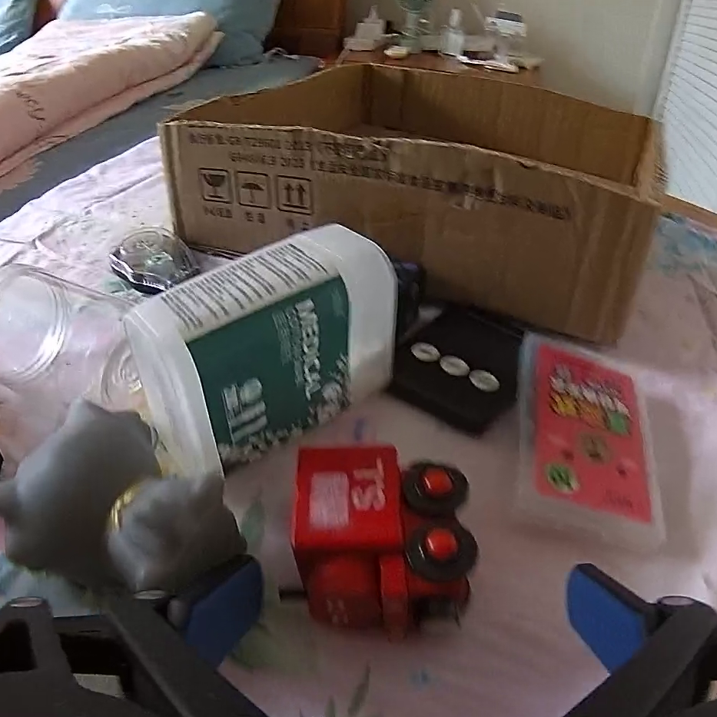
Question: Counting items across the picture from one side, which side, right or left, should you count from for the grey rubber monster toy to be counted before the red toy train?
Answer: left

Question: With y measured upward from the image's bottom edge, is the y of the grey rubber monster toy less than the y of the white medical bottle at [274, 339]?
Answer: yes

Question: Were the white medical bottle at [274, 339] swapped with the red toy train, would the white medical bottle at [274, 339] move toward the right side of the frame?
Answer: yes

